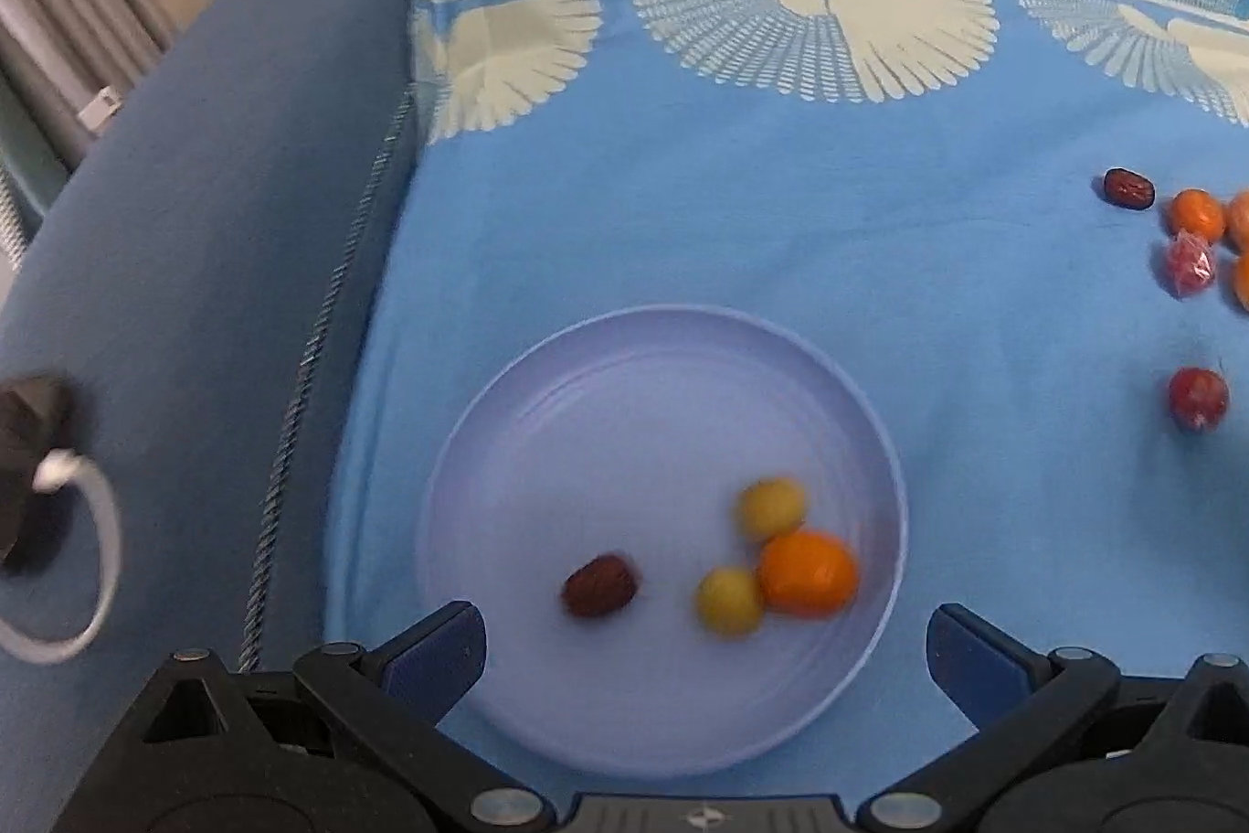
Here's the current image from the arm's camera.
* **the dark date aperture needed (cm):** 2
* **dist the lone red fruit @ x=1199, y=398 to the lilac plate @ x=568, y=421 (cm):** 30
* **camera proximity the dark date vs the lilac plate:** dark date
